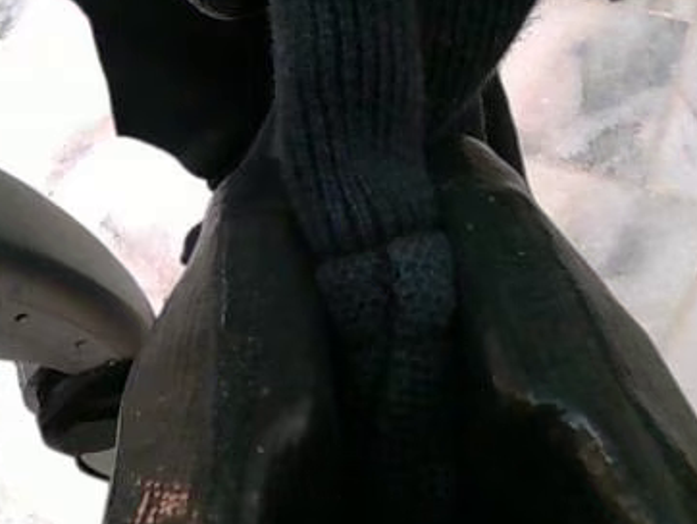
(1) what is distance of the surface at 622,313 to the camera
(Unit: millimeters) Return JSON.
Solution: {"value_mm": 65}
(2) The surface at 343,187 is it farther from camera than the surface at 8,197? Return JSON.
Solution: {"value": false}
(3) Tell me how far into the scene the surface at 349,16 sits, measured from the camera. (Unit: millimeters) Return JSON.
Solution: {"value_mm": 62}
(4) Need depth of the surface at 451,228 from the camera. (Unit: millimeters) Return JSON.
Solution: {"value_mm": 67}
